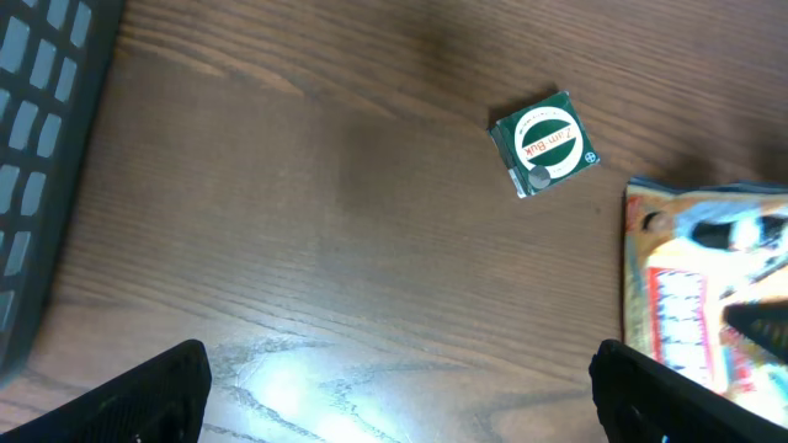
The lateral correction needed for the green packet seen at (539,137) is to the right.
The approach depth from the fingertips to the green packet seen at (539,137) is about 233 mm.
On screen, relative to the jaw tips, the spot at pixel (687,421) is lower.
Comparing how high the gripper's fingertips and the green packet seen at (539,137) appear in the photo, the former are lower.
